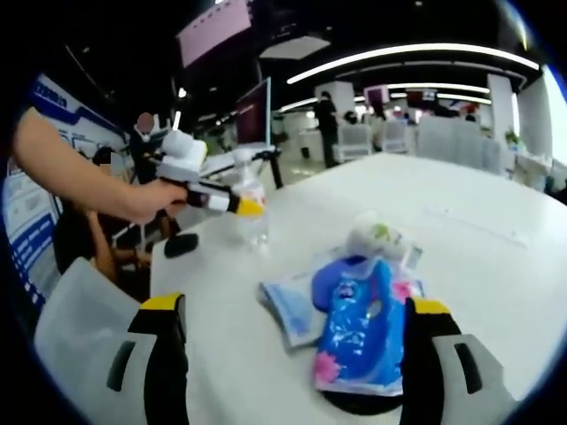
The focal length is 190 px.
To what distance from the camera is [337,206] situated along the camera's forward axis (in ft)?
1.479

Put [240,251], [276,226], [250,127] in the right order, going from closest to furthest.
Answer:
[240,251]
[276,226]
[250,127]

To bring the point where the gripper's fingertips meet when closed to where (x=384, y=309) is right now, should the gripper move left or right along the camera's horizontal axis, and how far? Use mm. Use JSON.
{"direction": "right", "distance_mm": 72}

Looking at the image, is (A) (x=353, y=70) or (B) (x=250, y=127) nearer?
(B) (x=250, y=127)

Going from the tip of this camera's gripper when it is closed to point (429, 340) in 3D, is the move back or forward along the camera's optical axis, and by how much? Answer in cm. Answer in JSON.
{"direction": "back", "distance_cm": 7.8}

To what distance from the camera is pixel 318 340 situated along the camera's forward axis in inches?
6.42

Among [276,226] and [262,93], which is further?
[262,93]

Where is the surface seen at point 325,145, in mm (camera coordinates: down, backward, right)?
(-1298, -3272, 624)

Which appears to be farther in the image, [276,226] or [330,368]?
[276,226]

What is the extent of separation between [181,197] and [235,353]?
0.226 meters

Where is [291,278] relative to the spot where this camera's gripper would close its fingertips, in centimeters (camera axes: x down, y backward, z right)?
(3.2, -12.3, -1.1)

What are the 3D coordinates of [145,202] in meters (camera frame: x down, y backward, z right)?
(-0.019, -0.211, -0.211)

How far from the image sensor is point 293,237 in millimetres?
365

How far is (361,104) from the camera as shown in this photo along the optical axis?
4.474 m

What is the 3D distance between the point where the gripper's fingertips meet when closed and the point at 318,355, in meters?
0.070

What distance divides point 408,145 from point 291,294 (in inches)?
121.13

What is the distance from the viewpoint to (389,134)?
7.469 ft

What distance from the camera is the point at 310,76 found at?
4.162 meters

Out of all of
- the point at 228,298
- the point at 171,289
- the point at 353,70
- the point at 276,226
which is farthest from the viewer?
the point at 353,70

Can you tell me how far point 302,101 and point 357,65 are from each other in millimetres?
1961

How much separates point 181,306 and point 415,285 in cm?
22.1

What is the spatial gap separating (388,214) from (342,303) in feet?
0.879

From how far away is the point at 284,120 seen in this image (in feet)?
14.957

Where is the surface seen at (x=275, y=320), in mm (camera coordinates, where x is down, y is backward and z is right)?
(128, -205, -21)

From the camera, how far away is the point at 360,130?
88.28 inches

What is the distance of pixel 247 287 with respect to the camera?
26.3 cm

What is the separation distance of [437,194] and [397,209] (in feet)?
0.568
